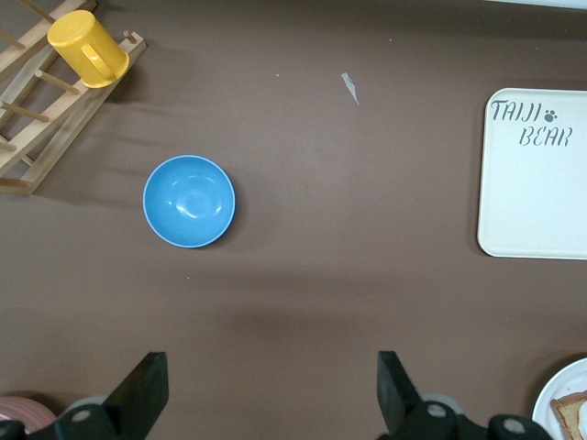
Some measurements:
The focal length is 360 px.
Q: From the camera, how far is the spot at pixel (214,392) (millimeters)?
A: Looks like 585 mm.
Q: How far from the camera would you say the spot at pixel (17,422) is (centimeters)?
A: Its depth is about 9.9 cm.
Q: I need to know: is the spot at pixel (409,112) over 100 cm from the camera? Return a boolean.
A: False
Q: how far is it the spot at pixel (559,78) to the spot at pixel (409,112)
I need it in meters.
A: ~0.244 m
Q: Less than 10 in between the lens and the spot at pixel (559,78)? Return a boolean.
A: False
